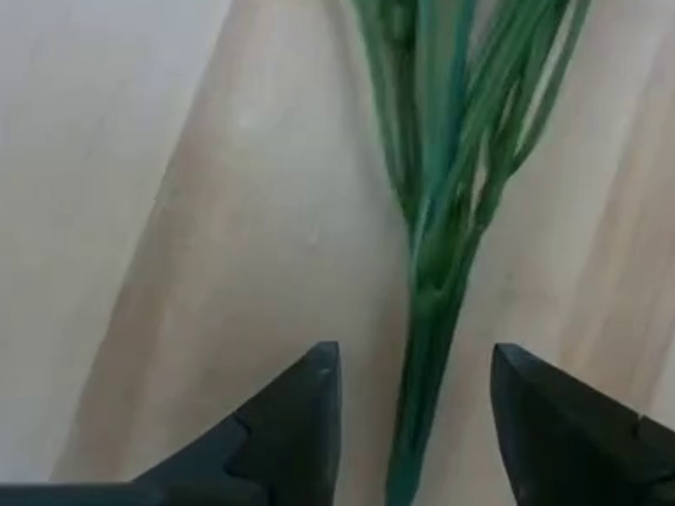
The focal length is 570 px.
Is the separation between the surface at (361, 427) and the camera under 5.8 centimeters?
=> no
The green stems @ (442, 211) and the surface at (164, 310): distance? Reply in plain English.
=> Taking depth into account, the green stems @ (442, 211) and the surface at (164, 310) are 5.3 centimeters apart.
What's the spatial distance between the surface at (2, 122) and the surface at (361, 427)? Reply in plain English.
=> Going straight from the surface at (2, 122) to the surface at (361, 427) covers 8.1 centimeters.
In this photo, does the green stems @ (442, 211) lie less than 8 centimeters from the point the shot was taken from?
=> no
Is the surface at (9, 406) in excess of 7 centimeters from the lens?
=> yes
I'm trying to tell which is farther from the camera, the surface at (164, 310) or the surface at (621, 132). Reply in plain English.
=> Out of the surface at (164, 310) and the surface at (621, 132), the one further from the camera is the surface at (621, 132).
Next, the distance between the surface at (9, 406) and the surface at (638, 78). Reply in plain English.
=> The Euclidean distance from the surface at (9, 406) to the surface at (638, 78) measures 14.1 centimeters.
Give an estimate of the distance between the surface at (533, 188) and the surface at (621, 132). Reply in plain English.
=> A straight line from the surface at (533, 188) to the surface at (621, 132) would be 2.8 centimeters long.
